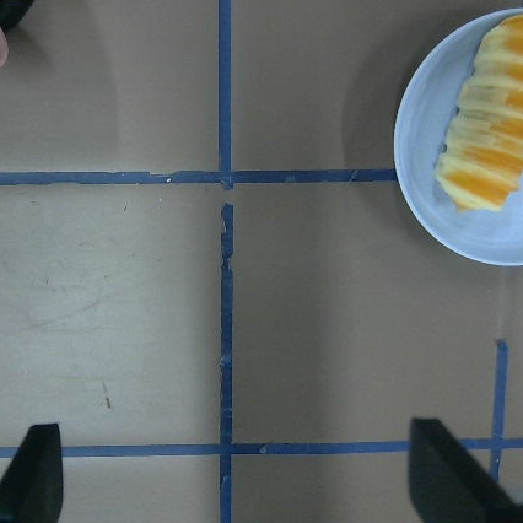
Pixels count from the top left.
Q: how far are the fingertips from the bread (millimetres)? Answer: Approx. 380mm.
